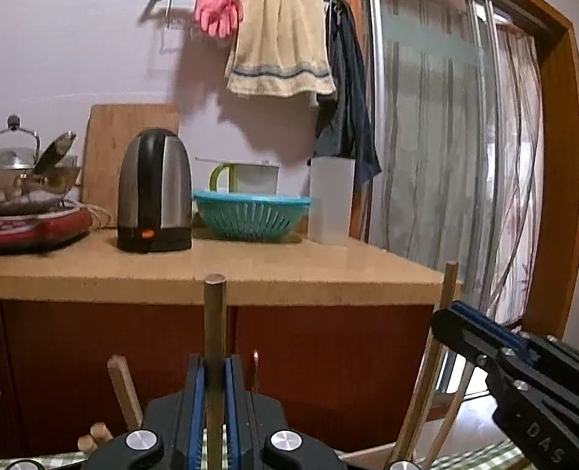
Not the pixel distance, the real one: how far is the spot at pixel (195, 223) from the spot at pixel (115, 418)? Round it.
Answer: 58 cm.
How much distance separates the camera from the spot at pixel (115, 418)? Round it.
Answer: 52 cm.
Does the camera see the spot at pixel (113, 459) at a greater distance than the spot at pixel (352, 104)?
Answer: No.
Checking: how far is the spot at pixel (195, 223) from my camera right now? Round it.
Answer: 99 cm.
What depth does the camera see the spot at pixel (48, 230) at? Round it.
Answer: 58 cm.
Which has the larger distance to the camera, the spot at pixel (253, 165) or the spot at pixel (419, 146)?
Answer: The spot at pixel (419, 146).
In the actual world, the spot at pixel (419, 146) is how far from the spot at pixel (48, 230)? Round it.
Answer: 143 cm.
